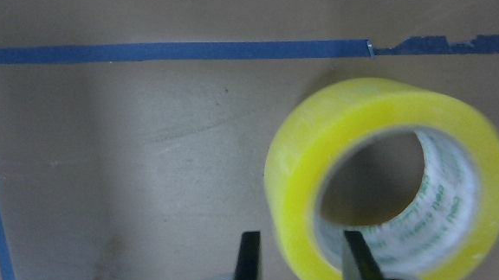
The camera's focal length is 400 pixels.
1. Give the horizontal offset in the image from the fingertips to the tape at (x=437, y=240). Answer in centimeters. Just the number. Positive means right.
7.5
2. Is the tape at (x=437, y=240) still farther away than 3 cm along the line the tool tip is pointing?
Yes
